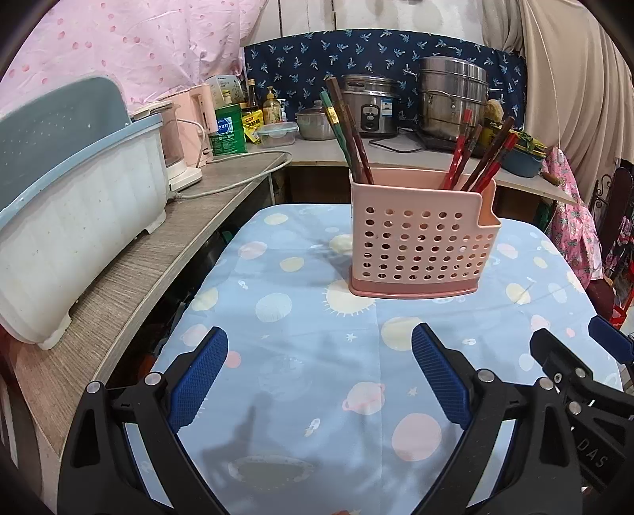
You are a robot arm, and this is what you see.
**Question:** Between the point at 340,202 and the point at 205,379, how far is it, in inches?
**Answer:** 31.4

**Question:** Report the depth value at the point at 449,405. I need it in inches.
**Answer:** 2.6

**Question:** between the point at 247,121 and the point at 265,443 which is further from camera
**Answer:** point at 247,121

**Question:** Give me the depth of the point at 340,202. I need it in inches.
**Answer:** 32.8

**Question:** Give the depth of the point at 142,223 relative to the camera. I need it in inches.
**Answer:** 12.1

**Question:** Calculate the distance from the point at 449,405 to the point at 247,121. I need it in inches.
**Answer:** 41.7

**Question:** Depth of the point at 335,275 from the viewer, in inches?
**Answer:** 13.1

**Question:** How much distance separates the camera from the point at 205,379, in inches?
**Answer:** 3.4

